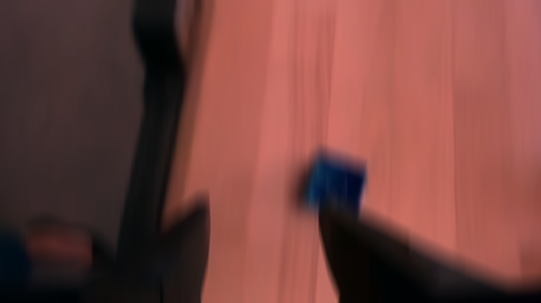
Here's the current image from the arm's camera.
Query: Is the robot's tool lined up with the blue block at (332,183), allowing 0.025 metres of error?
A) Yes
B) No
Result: B) No
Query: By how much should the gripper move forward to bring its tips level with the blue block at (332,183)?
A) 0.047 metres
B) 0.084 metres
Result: B) 0.084 metres
